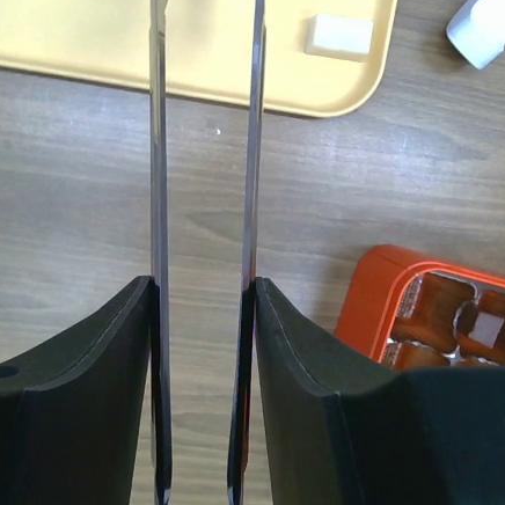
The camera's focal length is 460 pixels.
Is the gridded box at 380,287 less than 200 millimetres from where the fingers end?

Yes

How far off is the chocolate at 482,322 from the hand's fingertips (millimeters)?

204

Distance of the yellow tray at 21,7 from the lens (millimeters)?

253

